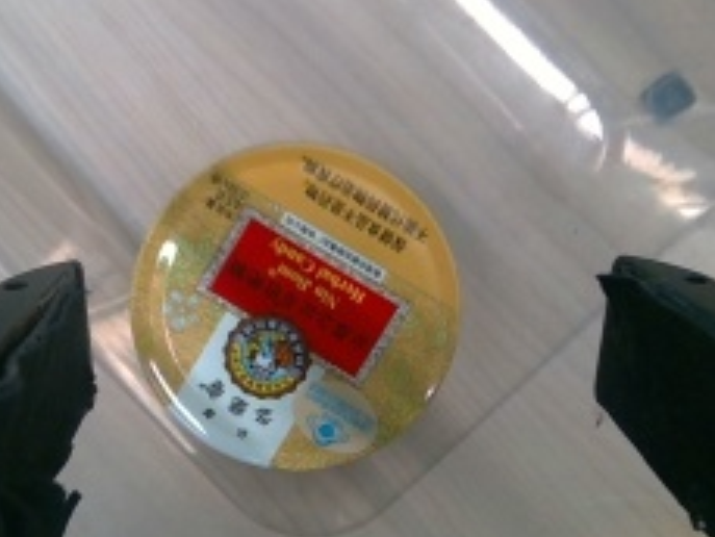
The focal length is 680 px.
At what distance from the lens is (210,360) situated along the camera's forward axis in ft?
0.47

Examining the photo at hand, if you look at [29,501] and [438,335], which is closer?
[29,501]

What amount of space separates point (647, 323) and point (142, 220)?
11.8 cm

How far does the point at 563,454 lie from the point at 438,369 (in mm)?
52

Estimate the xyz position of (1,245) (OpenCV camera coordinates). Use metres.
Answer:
(-0.089, -0.006, 0.162)

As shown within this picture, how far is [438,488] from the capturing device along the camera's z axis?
6.89 inches

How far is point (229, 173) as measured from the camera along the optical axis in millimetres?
140

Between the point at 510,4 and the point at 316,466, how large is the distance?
11.9 centimetres

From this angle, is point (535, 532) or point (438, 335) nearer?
point (438, 335)

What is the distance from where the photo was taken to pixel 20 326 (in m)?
0.07

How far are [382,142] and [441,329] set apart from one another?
0.05 meters

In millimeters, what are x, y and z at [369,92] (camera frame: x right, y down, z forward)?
(3, -43, 166)

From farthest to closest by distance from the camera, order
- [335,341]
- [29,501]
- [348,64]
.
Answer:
[348,64] > [335,341] > [29,501]

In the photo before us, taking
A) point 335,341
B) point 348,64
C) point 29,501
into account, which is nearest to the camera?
point 29,501

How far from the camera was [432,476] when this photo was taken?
175mm

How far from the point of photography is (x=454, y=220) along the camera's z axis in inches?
6.72

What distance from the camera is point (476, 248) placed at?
17.2 cm

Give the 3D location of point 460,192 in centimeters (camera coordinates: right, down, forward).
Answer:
(2.5, -1.9, 17.0)

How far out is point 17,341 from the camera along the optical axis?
0.07 meters

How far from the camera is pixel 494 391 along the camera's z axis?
0.573ft

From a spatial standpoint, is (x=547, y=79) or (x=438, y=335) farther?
(x=547, y=79)

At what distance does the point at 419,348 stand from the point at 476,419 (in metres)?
0.04

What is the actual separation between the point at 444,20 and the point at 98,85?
0.09 meters
